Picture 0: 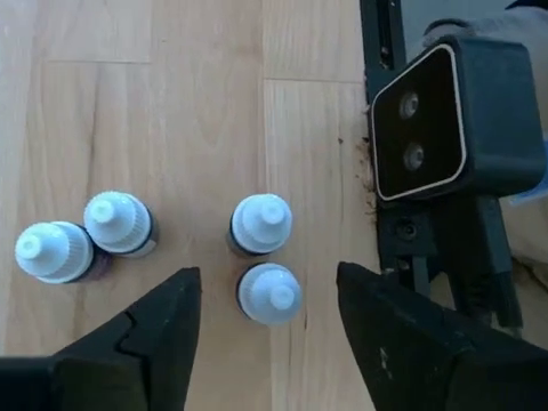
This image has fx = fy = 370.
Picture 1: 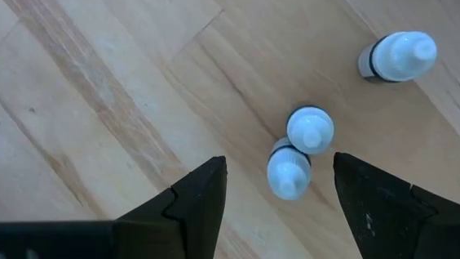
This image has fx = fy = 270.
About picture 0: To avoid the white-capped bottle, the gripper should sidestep right.
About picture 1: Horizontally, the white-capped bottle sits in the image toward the right.
